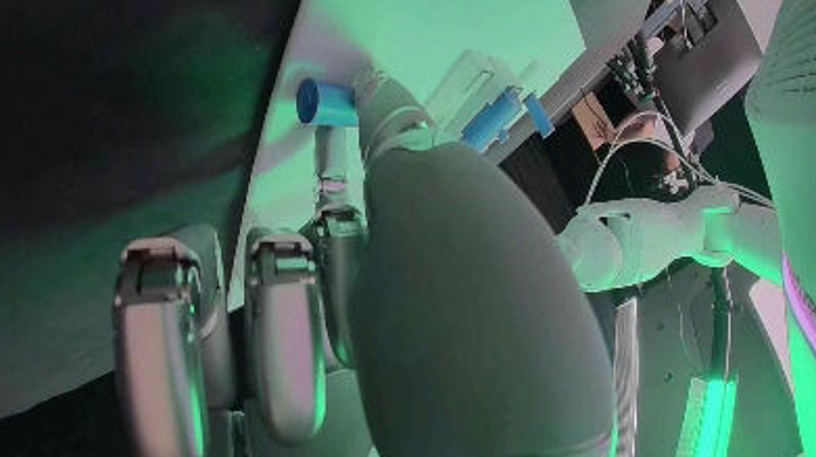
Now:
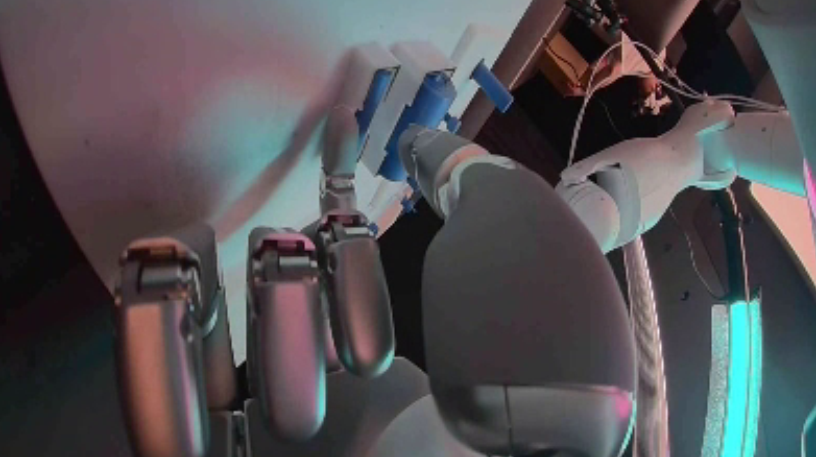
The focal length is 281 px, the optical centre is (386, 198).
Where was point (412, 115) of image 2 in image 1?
[490, 111]
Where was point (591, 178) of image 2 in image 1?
[602, 220]
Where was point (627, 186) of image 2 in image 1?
[632, 236]
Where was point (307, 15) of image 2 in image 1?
[459, 18]
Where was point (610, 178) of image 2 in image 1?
[619, 224]
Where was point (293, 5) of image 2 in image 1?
[456, 9]
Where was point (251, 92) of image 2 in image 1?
[413, 52]
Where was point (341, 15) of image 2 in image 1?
[473, 26]
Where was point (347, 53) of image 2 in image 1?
[465, 51]
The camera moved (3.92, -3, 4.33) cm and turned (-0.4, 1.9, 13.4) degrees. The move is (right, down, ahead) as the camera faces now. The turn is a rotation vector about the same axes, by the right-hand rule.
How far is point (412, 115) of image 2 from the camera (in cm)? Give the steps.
In image 1: (490, 111)
Lens distortion: too large to triangulate
Estimated depth ≈ 14.1 cm
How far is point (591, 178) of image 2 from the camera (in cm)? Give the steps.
In image 1: (602, 220)
Lens distortion: too large to triangulate
Estimated depth ≈ 33.2 cm
